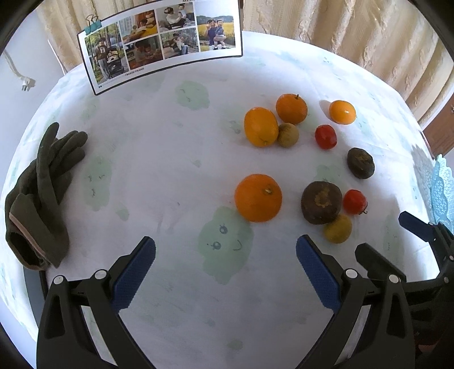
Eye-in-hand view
Which half of the photo could you skip when looking for the red tomato @ (325, 133), left or right?
(a) right (b) left

b

Which direction, right or left, would you tug the red tomato @ (325, 133) to get it farther from the middle of the image?
(a) right (b) left

a

